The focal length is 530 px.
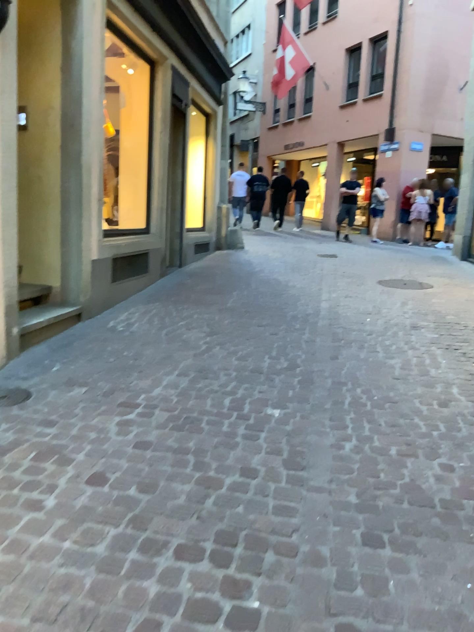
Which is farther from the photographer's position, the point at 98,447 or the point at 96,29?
the point at 96,29

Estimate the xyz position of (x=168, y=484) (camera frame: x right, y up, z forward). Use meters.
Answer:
(-0.28, -0.73, 2.18)

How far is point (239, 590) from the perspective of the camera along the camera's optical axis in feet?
5.36

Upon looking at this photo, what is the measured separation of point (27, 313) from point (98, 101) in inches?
73.2

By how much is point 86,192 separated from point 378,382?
9.19 ft

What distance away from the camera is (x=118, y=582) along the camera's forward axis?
163 centimetres

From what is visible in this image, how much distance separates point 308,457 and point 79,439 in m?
1.10

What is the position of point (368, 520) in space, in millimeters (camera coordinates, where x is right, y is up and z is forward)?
(501, -806, 1999)

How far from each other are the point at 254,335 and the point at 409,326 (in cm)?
158

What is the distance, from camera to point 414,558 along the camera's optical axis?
1803 millimetres

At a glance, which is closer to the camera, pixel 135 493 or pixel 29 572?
pixel 29 572

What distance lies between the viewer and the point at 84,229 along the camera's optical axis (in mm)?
4438

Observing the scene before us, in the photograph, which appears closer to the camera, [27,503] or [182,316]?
[27,503]

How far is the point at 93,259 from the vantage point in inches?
182

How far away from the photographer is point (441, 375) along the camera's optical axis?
11.8 ft

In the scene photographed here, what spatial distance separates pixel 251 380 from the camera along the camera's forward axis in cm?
341

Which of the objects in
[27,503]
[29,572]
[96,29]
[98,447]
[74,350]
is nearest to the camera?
[29,572]

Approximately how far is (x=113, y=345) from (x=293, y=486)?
2122mm

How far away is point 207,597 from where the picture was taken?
1.60 m

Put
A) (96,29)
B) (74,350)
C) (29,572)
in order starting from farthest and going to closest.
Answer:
(96,29) > (74,350) > (29,572)

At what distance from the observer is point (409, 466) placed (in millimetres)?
2393

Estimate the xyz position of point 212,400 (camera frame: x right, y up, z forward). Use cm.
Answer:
(-14, -53, 307)

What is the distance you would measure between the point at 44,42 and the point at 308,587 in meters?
4.32
